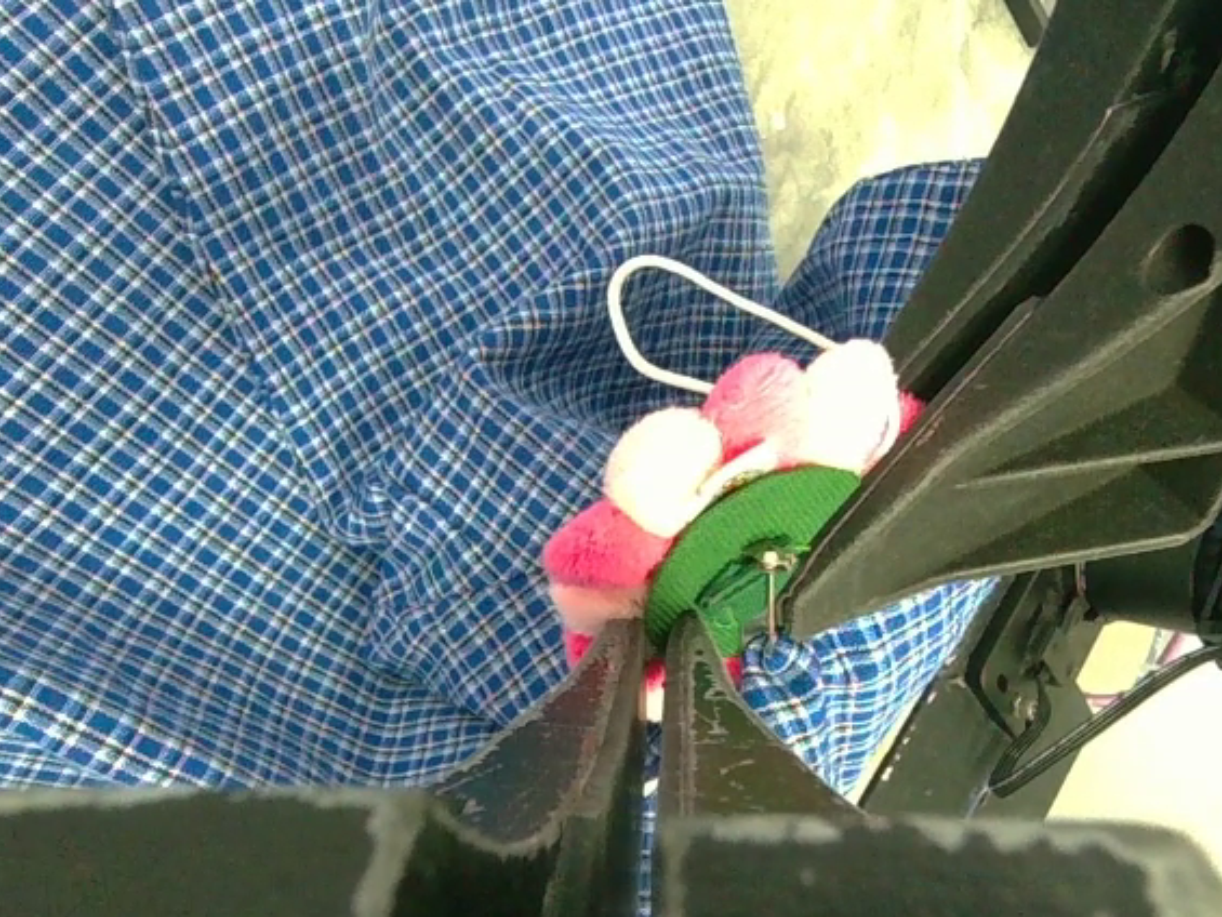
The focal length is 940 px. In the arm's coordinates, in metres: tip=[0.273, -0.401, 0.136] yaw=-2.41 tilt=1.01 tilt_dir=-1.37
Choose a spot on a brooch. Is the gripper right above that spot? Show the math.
Brooch: pixel (742, 487)
Where the gripper would land: (453, 581)
Error right in the picture ≈ -0.004 m
Error up in the picture ≈ 0.024 m
Picture right, in the arm's axes = (cos(yaw), sin(yaw)) = (cos(-2.41), sin(-2.41)) = (-0.744, -0.668)
Picture up, in the arm's axes = (-sin(yaw), cos(yaw)) = (0.668, -0.744)
Move = error right · picture right + error up · picture up = -0.004 · (-0.744, -0.668) + 0.024 · (0.668, -0.744) = (0.019, -0.015) m
Goal = tip + move = (0.273, -0.401) + (0.019, -0.015) = (0.292, -0.416) m
Length of the move = √(0.019² + (-0.015)²) = 0.024 m
Lined up (within 0.02 m)? 0.024 ≥ 0.02, so no
